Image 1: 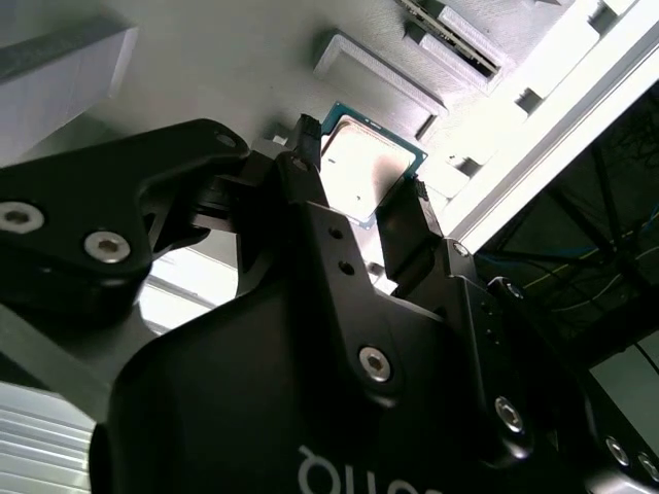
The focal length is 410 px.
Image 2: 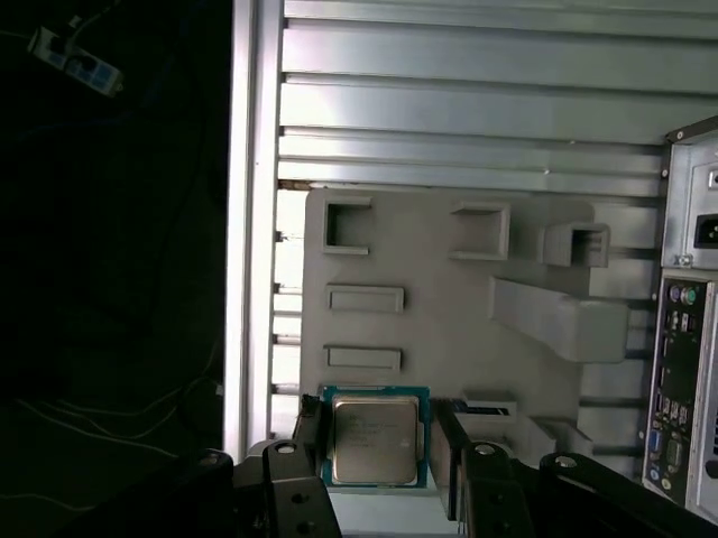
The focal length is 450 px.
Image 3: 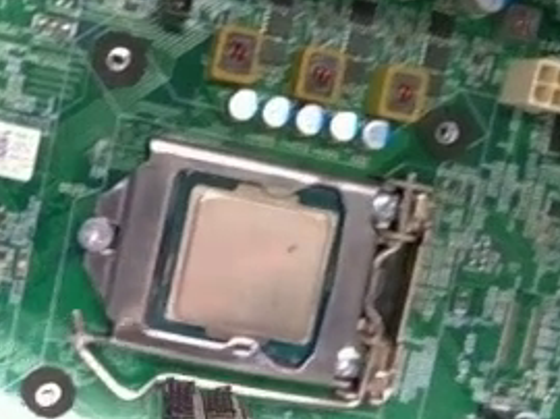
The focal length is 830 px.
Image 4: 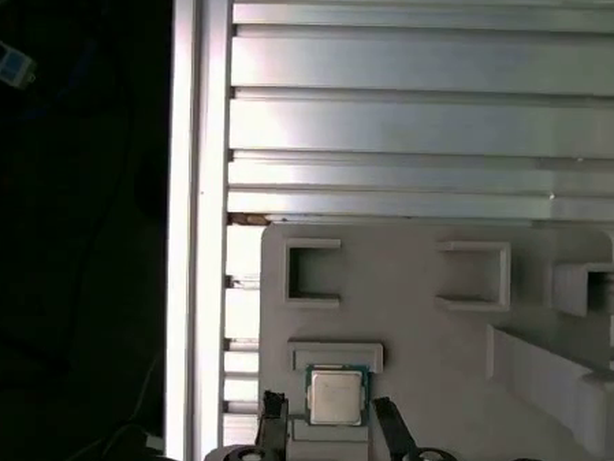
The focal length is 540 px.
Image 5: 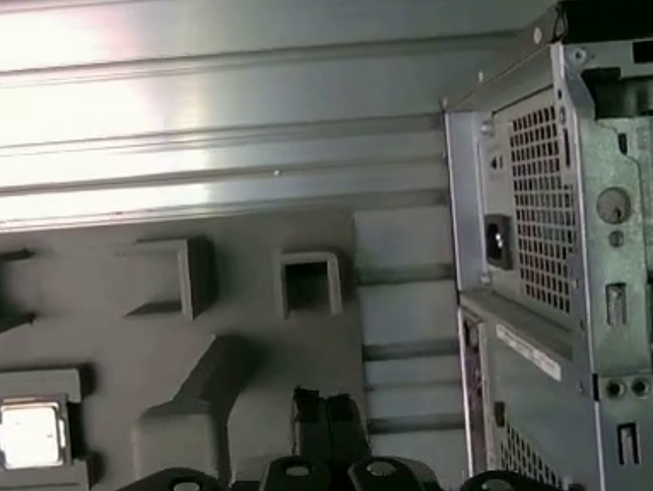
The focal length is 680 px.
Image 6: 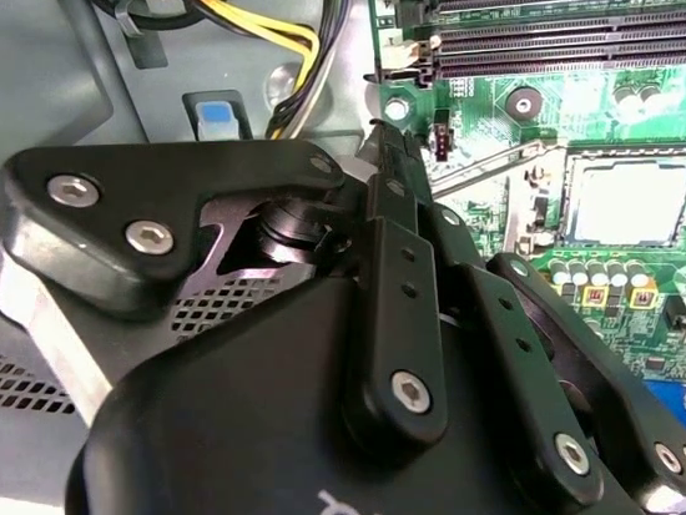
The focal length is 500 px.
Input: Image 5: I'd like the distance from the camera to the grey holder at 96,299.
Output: Estimated at 34.9 centimeters.
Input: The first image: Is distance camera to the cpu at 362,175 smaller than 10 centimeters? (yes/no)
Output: No
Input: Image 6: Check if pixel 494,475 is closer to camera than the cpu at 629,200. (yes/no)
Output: Yes
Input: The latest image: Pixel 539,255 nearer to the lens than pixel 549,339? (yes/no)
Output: No
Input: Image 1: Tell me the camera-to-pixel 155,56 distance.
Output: Close to 16.7 centimeters.
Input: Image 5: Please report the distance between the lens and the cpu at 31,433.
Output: Roughly 34.0 centimeters from the viewpoint.
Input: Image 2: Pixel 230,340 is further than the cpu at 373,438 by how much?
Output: About 19.0 centimeters further away.
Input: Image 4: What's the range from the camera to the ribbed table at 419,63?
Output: Its depth is about 34.4 centimeters.
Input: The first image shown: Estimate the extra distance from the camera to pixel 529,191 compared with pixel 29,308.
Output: Pixel 529,191 sits 15.2 centimeters further back.
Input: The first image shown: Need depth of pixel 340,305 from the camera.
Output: 7.4 centimeters or so.
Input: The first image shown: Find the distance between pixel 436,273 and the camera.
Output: It's 12.0 centimeters away.
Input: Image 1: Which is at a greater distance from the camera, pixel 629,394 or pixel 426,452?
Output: Looks like pixel 629,394.
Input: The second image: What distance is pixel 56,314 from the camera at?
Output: About 118.9 centimeters from the camera.
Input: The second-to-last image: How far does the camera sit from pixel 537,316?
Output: About 26.5 centimeters.
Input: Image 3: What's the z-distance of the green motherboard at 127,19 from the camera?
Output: I'd estimate 17.2 centimeters.
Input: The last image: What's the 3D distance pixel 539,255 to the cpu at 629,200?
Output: The distance is about 4.0 centimeters.
